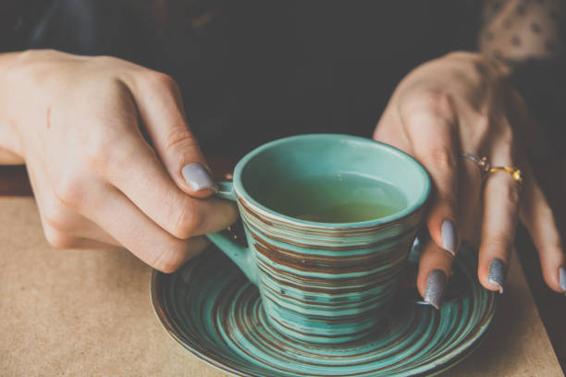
I need the actual distance from pixel 159,113 to the teal ceramic cup at 324,252, not the on-screen one. Roughly is fine. Around 10 cm
What distance separates the teal ceramic cup at 324,252 from the camera? Roughly is fine. Around 27 cm
Okay, how far behind pixel 341,255 does pixel 261,187 sit? Roughly is fine. Around 5 cm
Work out how far the cup rim at 328,225 is from the camera's viewpoint. Roughly is fine. Around 26 cm
distance from camera to the gold ring at 509,171? Roughly is fine. Around 37 cm
Find the depth of pixel 159,113. Roughly is fine. Around 32 cm
Pixel 142,233 is how far from the camera? Roughly is fine. Around 32 cm
